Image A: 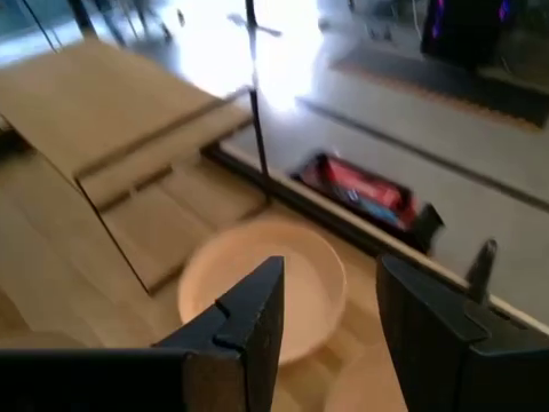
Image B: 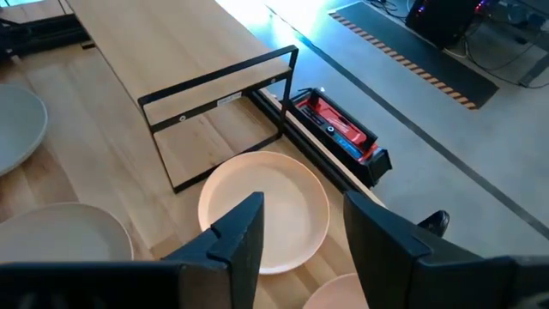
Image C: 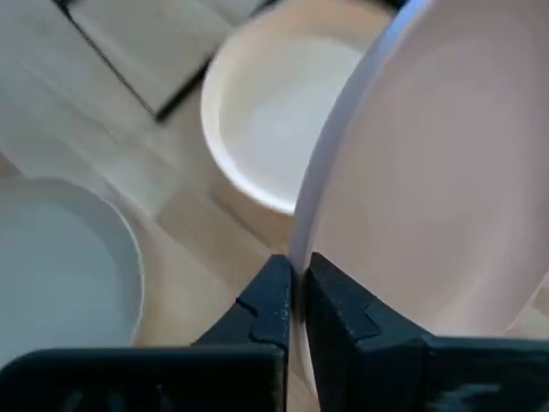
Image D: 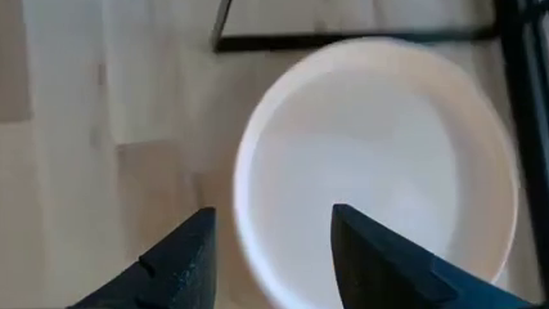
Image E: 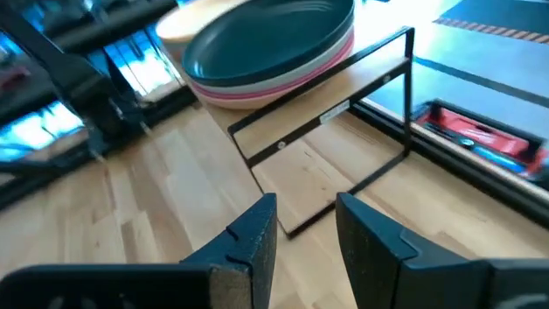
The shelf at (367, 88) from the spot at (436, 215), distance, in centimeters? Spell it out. seventeen centimetres
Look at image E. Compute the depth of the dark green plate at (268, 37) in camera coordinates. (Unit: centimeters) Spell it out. thirty-four centimetres
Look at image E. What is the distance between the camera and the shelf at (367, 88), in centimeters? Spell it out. twenty-eight centimetres
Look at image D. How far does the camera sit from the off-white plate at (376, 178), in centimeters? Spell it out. twenty-eight centimetres
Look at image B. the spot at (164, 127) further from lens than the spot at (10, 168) nope
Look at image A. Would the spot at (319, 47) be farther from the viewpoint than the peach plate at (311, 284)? yep
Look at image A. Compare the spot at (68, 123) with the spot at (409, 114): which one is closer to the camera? the spot at (68, 123)
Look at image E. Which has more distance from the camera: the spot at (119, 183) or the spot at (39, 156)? the spot at (39, 156)
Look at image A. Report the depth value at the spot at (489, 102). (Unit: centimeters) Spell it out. two hundred twenty-three centimetres
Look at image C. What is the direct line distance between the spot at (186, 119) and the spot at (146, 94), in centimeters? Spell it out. five centimetres
